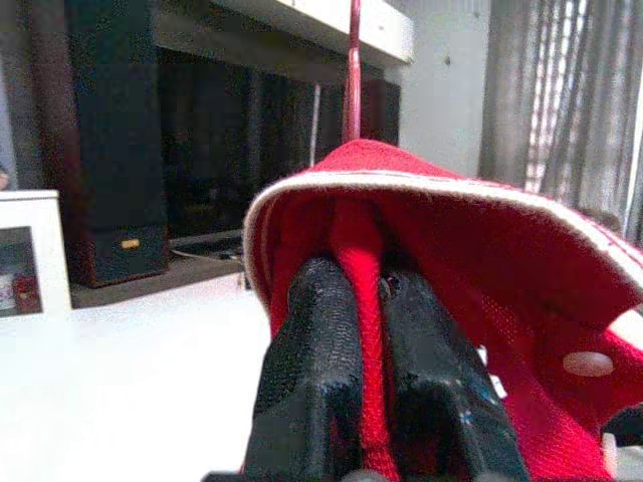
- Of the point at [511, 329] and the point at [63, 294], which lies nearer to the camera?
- The point at [511, 329]
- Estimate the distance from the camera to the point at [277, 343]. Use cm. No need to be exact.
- 6 cm
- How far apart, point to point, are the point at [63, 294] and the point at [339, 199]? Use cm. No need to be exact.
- 104 cm
